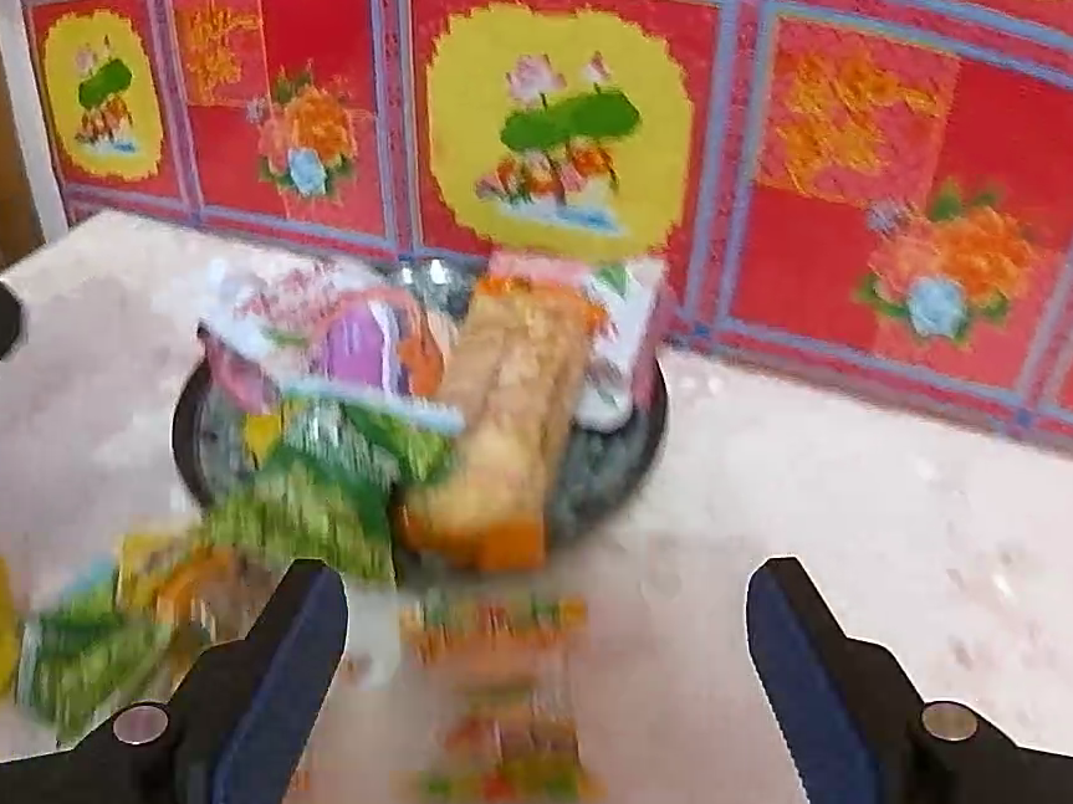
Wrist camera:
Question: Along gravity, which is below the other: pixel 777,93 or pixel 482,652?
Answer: pixel 482,652

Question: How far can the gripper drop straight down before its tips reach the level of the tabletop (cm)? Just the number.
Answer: 7.7

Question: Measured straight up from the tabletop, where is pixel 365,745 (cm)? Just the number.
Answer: 0.0

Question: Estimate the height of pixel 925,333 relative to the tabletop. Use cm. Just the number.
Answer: 2.9

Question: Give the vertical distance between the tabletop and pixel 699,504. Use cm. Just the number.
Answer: 0.0

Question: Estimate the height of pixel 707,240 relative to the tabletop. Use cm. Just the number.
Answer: 4.6

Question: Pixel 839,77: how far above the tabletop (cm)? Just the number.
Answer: 12.2

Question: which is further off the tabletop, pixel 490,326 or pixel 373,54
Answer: pixel 373,54

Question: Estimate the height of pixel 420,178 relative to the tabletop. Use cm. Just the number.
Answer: 4.9

